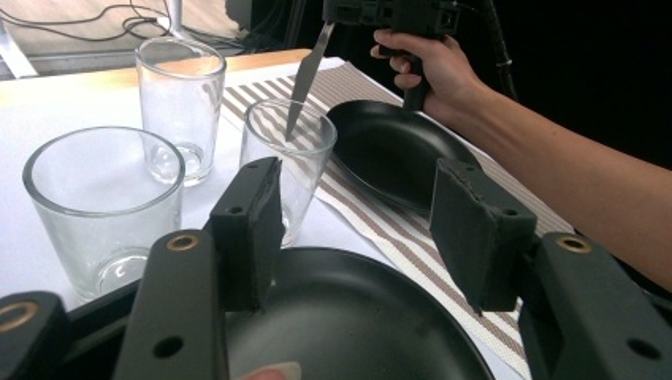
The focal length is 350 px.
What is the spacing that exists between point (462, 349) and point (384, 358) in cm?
5.3

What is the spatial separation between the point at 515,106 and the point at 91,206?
34.9 cm

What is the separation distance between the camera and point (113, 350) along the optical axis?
6.5 centimetres

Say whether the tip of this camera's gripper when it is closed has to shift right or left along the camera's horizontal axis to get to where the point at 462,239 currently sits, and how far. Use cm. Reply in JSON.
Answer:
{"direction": "right", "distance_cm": 2.8}

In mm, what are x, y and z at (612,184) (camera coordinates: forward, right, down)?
(285, 232, -4)

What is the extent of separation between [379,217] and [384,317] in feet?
0.403

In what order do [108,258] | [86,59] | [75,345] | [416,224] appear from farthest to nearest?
[86,59], [416,224], [108,258], [75,345]

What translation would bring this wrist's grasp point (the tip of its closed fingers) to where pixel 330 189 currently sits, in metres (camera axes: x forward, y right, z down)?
(0.255, -0.010, 0.004)

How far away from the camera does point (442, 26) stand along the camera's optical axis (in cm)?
33.0

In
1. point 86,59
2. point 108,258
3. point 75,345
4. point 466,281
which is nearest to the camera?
point 75,345

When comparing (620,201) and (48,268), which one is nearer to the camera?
(48,268)

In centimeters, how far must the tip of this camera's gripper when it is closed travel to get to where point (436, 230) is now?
3.2

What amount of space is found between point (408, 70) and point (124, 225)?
31.1cm

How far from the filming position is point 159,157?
0.185 m

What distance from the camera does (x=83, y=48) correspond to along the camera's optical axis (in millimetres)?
1549

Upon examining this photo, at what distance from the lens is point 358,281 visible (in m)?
0.258

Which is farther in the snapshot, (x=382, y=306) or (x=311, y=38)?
(x=311, y=38)

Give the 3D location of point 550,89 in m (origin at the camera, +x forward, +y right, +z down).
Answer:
(1.064, 0.673, -0.313)

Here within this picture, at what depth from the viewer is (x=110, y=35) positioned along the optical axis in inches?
66.92

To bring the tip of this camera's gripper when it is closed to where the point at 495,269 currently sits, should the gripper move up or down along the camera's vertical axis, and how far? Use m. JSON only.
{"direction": "down", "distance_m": 0.023}

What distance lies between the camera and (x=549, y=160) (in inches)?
12.22

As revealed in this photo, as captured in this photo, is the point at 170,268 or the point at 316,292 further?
the point at 316,292

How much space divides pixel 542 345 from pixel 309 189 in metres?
0.193

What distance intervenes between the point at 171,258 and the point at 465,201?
0.069 m

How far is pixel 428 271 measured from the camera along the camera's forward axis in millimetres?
319

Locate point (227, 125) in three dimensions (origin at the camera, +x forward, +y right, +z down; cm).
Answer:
(39.0, -12.2, -7.2)

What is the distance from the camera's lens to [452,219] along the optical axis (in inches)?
3.71
